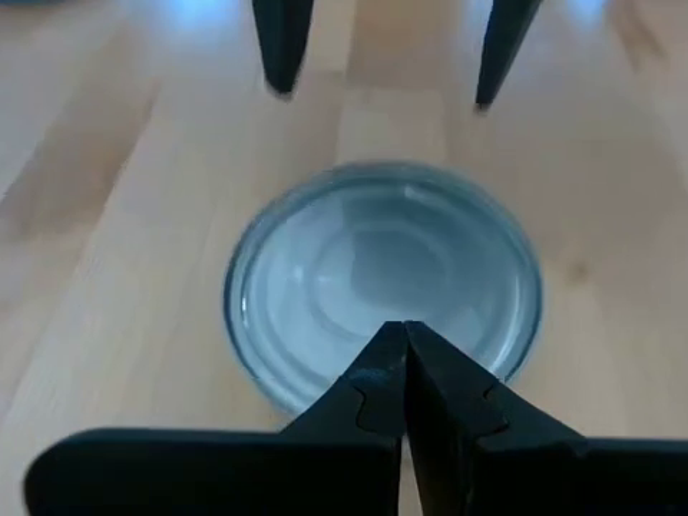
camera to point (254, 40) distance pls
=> Approximately 10.5 in.
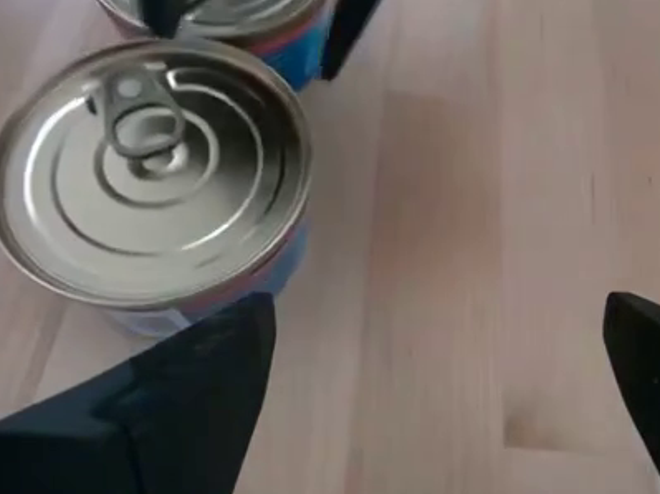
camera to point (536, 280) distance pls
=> Approximately 7.2 in.
